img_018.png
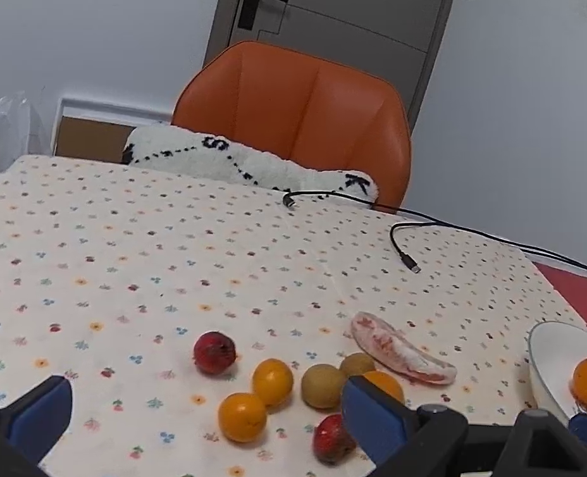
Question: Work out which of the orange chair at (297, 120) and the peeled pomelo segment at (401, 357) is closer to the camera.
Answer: peeled pomelo segment

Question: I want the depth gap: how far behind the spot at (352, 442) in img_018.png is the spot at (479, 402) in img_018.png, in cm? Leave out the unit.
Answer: 8.9

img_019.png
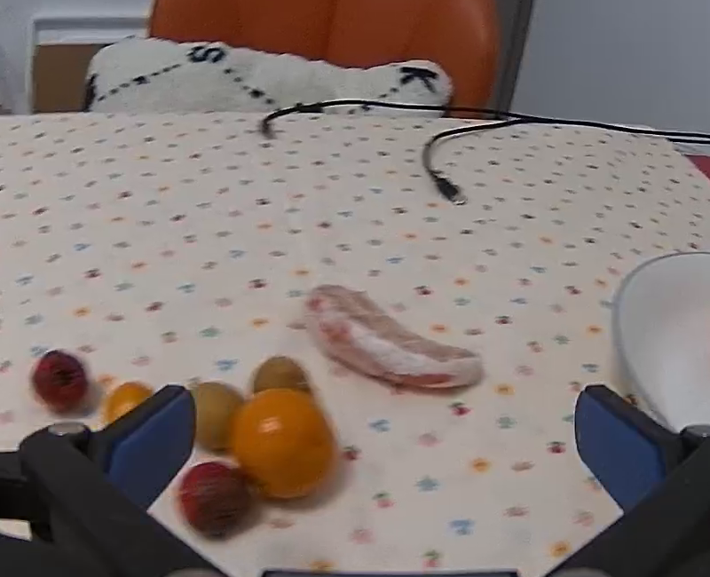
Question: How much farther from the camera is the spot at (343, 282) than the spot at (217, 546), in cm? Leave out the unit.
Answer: 13.6

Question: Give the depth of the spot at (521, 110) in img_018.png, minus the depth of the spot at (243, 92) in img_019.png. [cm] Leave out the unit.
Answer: 53.2

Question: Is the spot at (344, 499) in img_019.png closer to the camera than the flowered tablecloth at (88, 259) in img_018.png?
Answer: yes

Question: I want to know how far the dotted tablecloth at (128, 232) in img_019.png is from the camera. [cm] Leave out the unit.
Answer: 36.3

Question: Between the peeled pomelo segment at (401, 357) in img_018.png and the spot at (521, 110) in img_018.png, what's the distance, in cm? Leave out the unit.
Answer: 129.1

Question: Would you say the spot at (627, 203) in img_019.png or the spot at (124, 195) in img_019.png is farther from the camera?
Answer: spot at (627, 203) in img_019.png

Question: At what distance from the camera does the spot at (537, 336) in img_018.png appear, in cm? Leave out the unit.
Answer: 36.7

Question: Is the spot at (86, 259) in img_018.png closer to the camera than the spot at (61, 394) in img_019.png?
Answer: no

